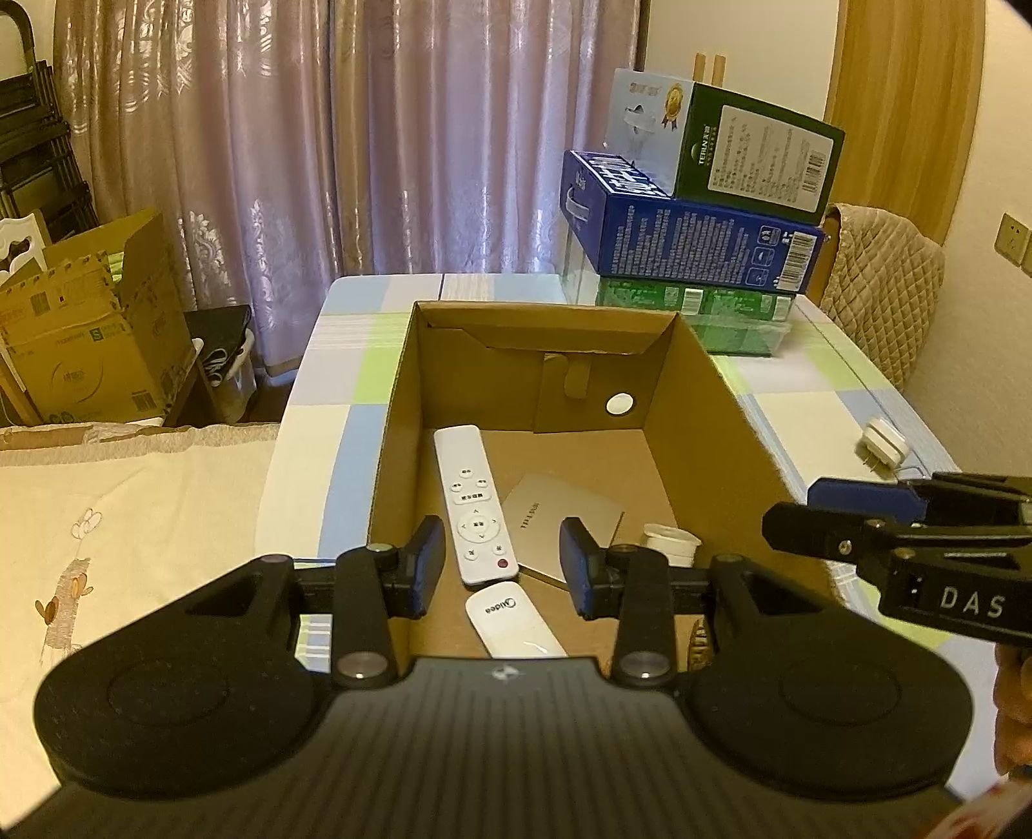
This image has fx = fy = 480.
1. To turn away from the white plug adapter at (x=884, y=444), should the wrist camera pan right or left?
Left.
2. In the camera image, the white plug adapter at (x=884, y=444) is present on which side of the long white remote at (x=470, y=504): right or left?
Right.
